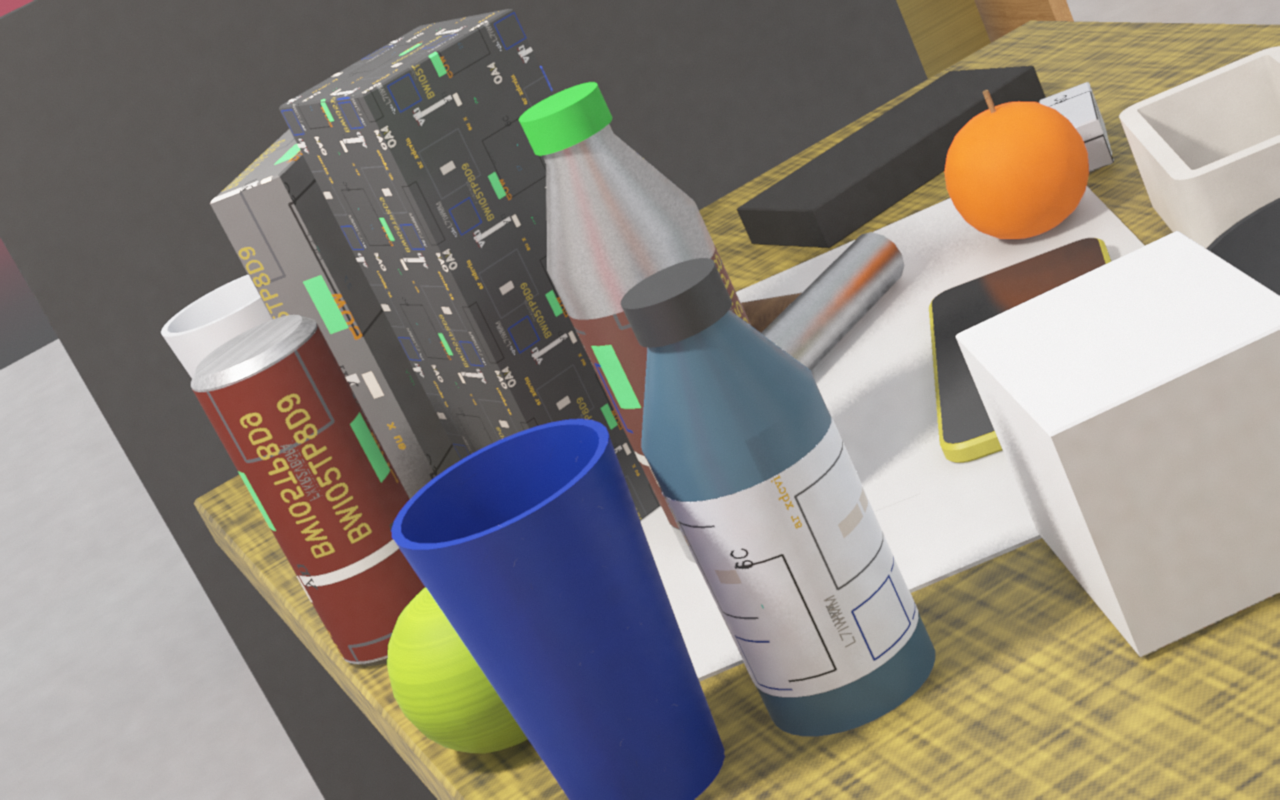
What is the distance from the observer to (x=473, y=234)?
2.637 feet

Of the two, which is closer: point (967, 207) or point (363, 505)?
point (363, 505)

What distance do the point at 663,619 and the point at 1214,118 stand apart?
1.335 ft

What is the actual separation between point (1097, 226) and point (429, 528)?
397 mm

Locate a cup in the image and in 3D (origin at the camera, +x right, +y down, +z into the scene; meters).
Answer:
(566, 611), at (-0.021, 0.061, 0.614)

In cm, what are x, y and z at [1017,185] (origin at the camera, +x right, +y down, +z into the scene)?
(16.2, -9.2, 91.8)

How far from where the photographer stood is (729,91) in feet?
4.63

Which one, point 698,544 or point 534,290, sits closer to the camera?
point 698,544

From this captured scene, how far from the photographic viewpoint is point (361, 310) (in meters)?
0.90

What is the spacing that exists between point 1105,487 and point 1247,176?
0.26 m

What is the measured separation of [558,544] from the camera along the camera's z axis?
0.61 metres

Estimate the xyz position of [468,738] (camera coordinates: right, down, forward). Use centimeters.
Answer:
(-5.7, 11.2, 70.8)

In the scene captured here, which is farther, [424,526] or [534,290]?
[534,290]

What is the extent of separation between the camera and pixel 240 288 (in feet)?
3.44

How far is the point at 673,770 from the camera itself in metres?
0.64

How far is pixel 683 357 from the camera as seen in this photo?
61.8cm

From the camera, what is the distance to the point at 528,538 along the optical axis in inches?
23.74

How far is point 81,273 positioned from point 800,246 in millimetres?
454
